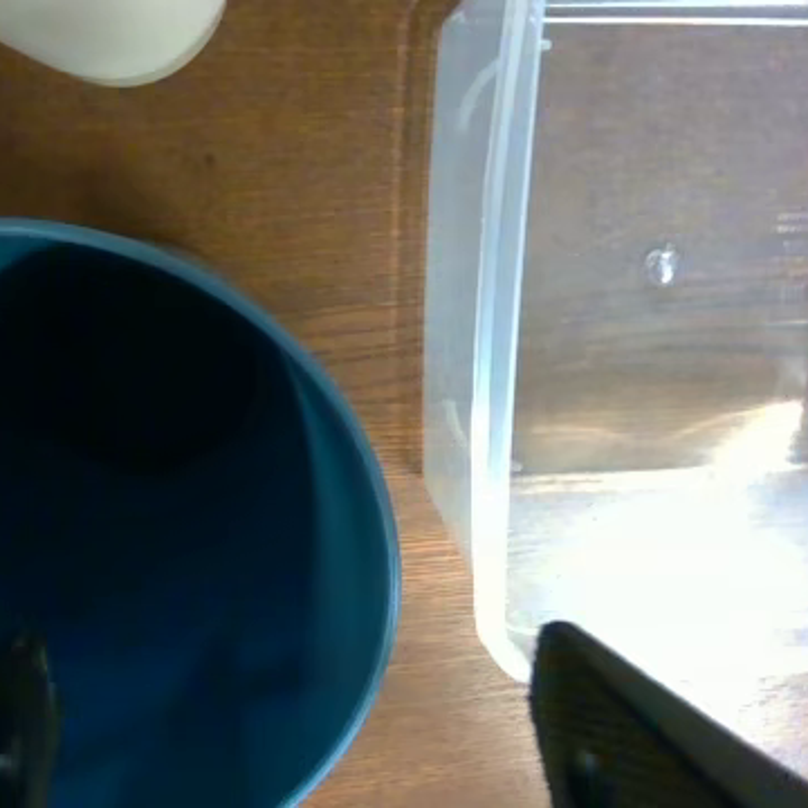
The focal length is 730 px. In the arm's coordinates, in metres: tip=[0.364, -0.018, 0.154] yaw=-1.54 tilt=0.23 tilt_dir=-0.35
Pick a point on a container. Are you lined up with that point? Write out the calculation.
Container: at (719, 310)
Spot straight below the gripper: (257, 392)
Gap right in the image ≈ 0.170 m
Gap up in the image ≈ 0.027 m
Image right, in the arm's axes = (cos(yaw), sin(yaw)) = (cos(-1.54), sin(-1.54)) = (0.031, -1.000)
Image up, in the arm's axes = (-sin(yaw), cos(yaw)) = (1.000, 0.031)
Move = gap right × image right + gap up × image up = 0.170 × (0.031, -1.000) + 0.027 × (1.000, 0.031) = (0.032, -0.169) m
Goal = tip + move = (0.364, -0.018) + (0.032, -0.169) = (0.396, -0.187) m
Length of the move = √(0.032² + (-0.169)²) = 0.172 m
Lined up (within 0.02 m)? 0.172 ≥ 0.02, so no
